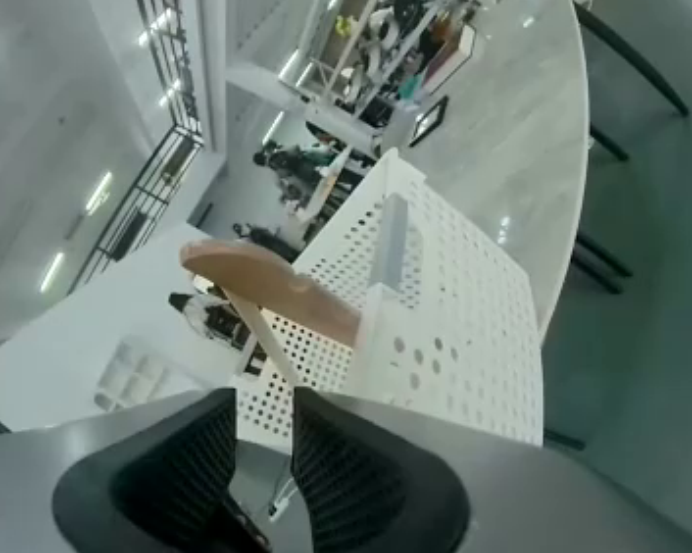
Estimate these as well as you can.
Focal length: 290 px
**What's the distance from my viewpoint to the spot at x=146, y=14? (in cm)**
232 cm

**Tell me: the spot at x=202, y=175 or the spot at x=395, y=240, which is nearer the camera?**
The spot at x=395, y=240

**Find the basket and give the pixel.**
x=455, y=295

